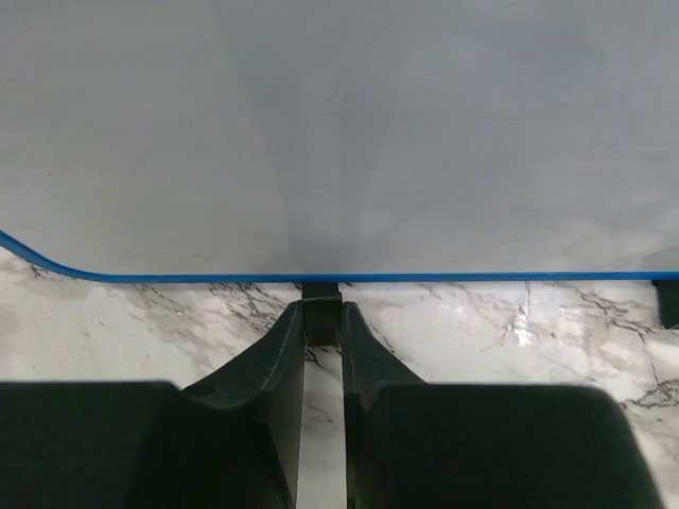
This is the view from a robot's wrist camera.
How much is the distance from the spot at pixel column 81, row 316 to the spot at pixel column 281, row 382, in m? 0.12 metres.
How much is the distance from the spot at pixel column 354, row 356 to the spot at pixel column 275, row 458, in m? 0.03 metres.
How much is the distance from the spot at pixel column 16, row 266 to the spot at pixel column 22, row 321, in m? 0.02 metres.
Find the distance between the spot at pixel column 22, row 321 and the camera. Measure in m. 0.16 metres.
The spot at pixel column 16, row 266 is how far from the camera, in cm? 16 centimetres.
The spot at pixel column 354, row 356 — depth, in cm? 9 centimetres.
